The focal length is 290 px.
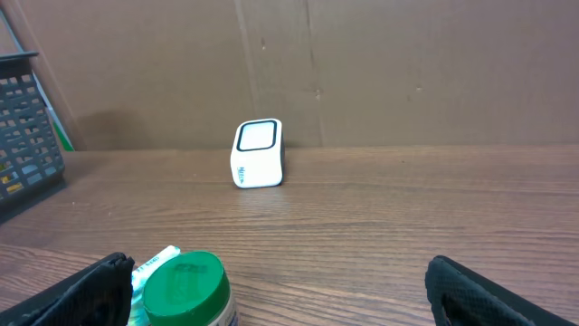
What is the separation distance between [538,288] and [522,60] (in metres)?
0.377

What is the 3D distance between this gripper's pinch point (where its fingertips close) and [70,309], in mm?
57

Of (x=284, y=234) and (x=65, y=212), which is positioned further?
(x=65, y=212)

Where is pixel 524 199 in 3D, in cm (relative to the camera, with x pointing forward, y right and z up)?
(39.0, 31.8, -5.1)

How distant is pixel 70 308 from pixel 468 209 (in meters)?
0.434

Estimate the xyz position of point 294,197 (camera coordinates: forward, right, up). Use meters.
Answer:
(0.478, 0.012, -0.059)

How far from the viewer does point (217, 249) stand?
15.43 inches

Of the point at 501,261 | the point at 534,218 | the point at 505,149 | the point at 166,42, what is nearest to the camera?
the point at 501,261

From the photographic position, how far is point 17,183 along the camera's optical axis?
552 millimetres

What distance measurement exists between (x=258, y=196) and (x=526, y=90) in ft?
1.601

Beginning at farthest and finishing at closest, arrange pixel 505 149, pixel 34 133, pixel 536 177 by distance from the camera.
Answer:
pixel 34 133 → pixel 505 149 → pixel 536 177

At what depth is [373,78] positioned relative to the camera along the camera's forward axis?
557mm

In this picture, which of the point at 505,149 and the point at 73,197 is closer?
the point at 505,149

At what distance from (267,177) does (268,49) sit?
0.878 feet

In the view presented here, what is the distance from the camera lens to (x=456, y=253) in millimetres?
326

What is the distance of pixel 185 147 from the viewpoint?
0.794 m

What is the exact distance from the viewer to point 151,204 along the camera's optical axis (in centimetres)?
52.9

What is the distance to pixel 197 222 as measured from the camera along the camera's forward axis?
45.7cm

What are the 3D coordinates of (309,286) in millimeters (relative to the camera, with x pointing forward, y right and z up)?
(315, 25, -134)

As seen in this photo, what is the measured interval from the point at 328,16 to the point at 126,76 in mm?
543

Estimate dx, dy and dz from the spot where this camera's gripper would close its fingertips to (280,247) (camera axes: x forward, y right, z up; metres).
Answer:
(0.283, -0.009, -0.076)

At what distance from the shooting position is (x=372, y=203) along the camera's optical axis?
0.434 meters

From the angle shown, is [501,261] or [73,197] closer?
[501,261]

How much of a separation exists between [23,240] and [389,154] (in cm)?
65.6

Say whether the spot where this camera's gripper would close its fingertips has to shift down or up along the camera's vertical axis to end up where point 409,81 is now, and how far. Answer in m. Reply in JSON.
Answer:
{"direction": "up", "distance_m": 0.184}

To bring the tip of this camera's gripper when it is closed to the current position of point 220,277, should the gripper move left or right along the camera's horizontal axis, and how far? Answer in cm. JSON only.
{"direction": "left", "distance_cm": 5.3}

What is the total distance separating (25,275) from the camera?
15.73 inches
